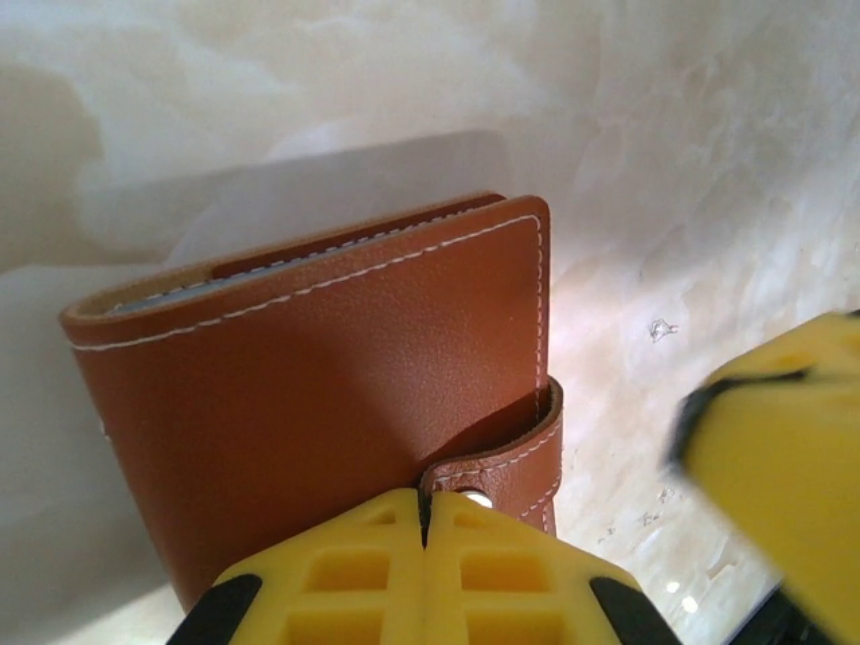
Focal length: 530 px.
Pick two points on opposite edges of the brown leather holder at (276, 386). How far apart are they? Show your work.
Actual size: about 7.3 cm
Edges: (118, 459), (545, 356)
Apparent size = sqrt((545 - 118)^2 + (459 - 356)^2) = 439 px
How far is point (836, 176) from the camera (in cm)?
20.2
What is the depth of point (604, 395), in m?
0.149
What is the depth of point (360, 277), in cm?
7.3
